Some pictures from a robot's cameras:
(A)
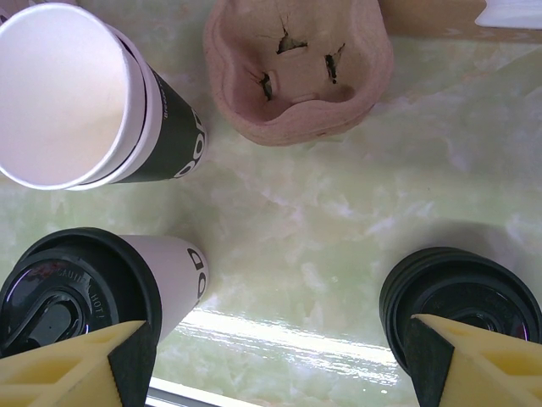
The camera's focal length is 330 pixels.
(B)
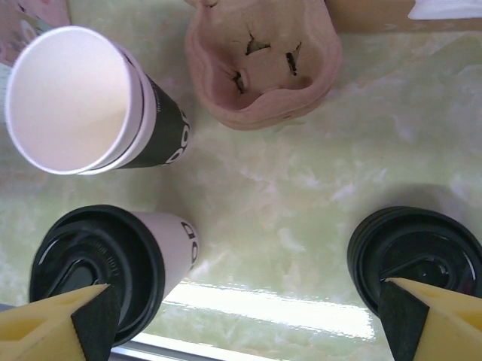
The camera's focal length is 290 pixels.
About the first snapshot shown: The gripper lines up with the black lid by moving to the right.
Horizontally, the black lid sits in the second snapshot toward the left.
